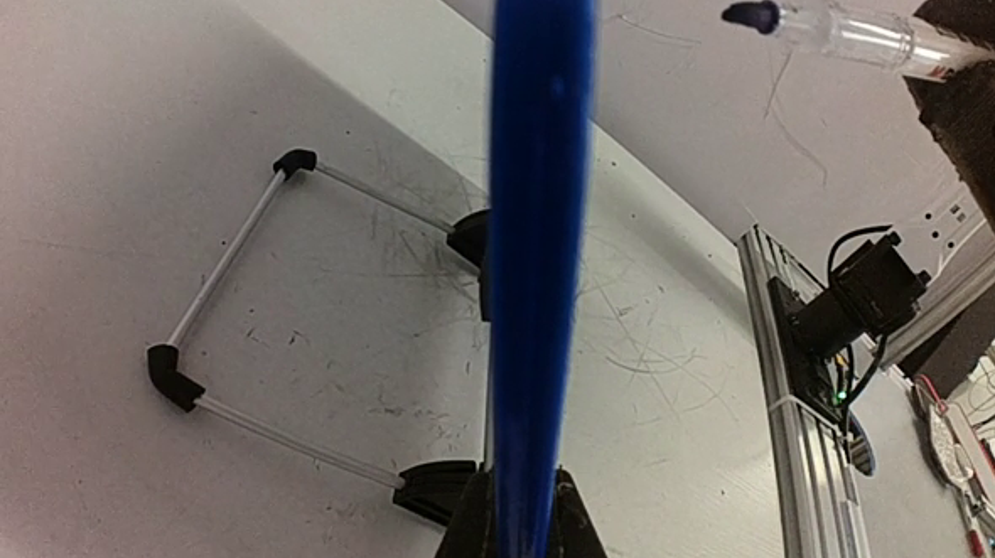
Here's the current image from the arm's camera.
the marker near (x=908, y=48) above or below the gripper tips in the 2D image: Above.
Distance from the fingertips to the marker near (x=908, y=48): 3.7 in.
